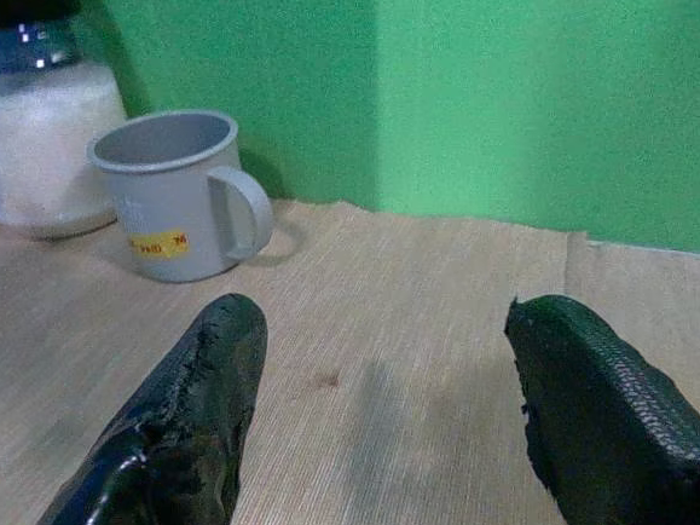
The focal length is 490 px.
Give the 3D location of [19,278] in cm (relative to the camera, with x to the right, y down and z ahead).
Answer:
(-20.8, 1.0, 30.9)

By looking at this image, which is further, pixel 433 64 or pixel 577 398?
pixel 433 64

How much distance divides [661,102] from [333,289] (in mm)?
198

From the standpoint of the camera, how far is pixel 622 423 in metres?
0.063

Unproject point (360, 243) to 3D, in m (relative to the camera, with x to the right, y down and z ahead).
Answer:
(0.007, -0.012, 0.317)

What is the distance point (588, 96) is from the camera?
0.841ft

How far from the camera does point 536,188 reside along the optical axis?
293 millimetres

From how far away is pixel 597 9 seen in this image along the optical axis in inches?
9.20

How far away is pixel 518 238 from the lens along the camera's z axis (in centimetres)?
30.9

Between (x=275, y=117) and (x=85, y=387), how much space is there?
19.5cm

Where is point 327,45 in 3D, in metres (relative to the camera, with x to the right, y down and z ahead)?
(-0.013, -0.126, 0.286)

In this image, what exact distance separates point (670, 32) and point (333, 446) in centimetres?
24.5

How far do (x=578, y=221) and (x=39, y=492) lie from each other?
30.4 centimetres

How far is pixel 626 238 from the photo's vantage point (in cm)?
29.2

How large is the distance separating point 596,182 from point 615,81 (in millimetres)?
56

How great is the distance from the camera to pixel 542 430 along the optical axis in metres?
0.085

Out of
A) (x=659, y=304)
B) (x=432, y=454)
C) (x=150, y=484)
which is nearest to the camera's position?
(x=150, y=484)

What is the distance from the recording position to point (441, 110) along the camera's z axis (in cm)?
28.6

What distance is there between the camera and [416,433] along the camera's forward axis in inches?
8.08

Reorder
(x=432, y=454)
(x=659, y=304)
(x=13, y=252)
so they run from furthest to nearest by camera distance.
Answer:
(x=13, y=252), (x=659, y=304), (x=432, y=454)

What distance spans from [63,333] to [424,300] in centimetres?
19.8

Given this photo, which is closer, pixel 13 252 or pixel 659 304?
pixel 659 304

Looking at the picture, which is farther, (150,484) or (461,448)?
(461,448)
